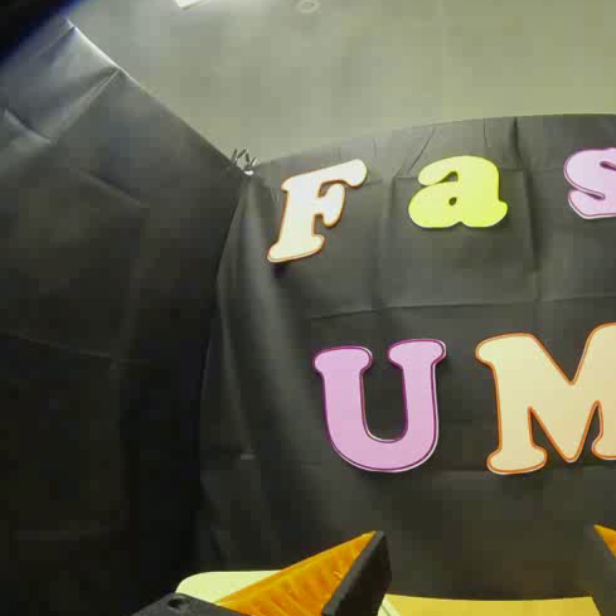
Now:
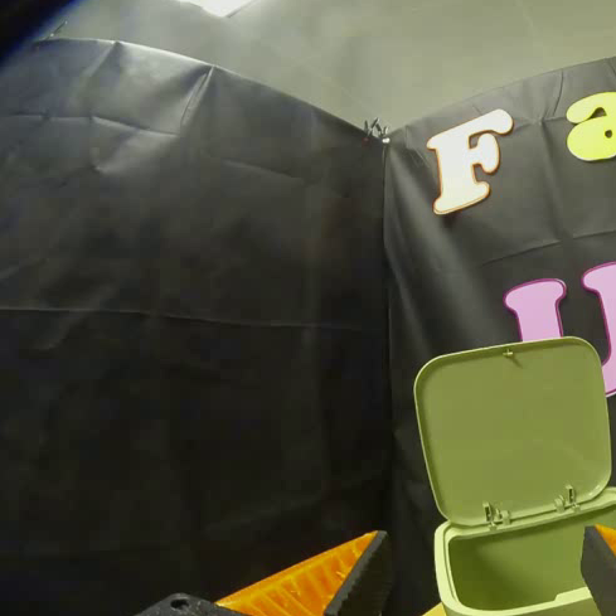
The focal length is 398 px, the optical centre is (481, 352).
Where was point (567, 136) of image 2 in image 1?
[411, 199]
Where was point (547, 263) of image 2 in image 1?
[358, 330]
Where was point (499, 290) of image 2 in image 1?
[311, 350]
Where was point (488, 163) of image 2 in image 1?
[329, 215]
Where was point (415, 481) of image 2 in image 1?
[219, 526]
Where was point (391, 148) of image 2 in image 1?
[251, 182]
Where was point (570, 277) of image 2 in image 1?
[377, 348]
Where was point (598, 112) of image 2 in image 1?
[451, 177]
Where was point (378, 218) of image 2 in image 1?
[216, 256]
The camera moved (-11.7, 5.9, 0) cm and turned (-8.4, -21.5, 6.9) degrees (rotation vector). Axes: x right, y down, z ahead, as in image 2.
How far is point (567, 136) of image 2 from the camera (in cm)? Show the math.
Same point in image 1: (411, 199)
Lens distortion: too large to triangulate
Estimated depth ~ 88.7 cm
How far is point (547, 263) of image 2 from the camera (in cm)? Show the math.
Same point in image 1: (358, 330)
Lens distortion: too large to triangulate
Estimated depth ~ 90.4 cm
